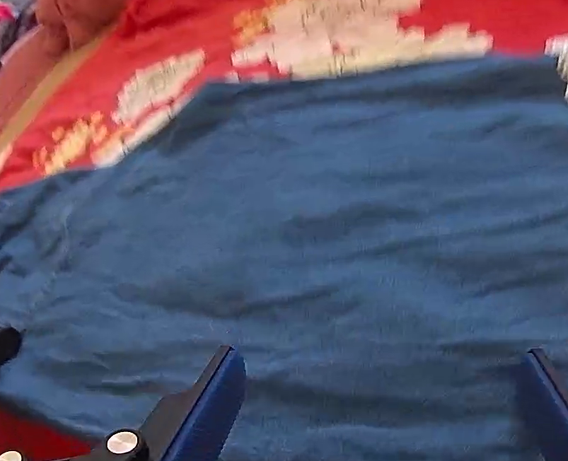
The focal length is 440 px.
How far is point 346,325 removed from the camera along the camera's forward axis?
5.48 inches

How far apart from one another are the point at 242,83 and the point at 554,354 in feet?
0.801

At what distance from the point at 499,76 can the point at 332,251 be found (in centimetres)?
13.1

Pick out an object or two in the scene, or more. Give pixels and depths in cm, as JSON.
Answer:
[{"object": "pants", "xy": [313, 239], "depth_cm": 17.3}]

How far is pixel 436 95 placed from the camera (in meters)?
0.211

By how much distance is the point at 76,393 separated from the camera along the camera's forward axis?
181 millimetres

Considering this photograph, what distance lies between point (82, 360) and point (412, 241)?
0.541 ft

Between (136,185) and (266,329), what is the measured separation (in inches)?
6.27

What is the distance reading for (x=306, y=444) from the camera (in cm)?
12.2

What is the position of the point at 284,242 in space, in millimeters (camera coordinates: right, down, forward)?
(0, 5, 179)

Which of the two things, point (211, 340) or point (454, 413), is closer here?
point (454, 413)

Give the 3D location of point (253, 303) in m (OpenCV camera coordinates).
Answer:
(-0.012, 0.028, 0.165)

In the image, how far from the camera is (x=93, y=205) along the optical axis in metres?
0.284

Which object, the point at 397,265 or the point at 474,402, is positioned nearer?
the point at 474,402

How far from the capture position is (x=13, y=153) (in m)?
0.498

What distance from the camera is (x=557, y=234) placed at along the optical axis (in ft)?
0.429

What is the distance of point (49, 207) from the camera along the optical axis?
30.7cm

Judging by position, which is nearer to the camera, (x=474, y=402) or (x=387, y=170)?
(x=474, y=402)
